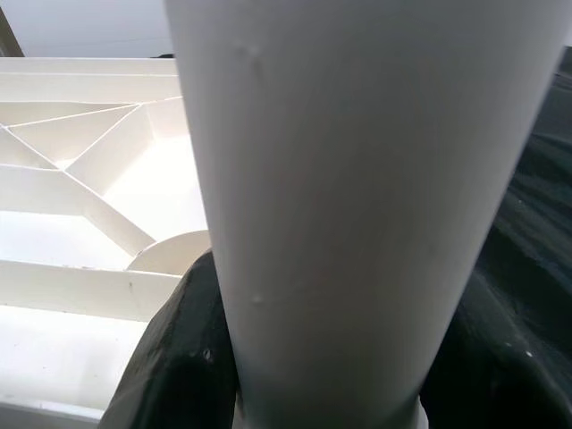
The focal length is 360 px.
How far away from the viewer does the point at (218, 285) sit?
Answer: 6 cm.
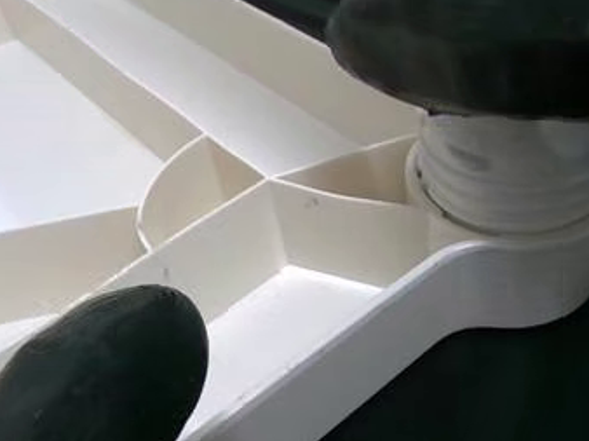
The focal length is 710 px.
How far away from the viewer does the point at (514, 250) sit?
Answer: 14 cm.
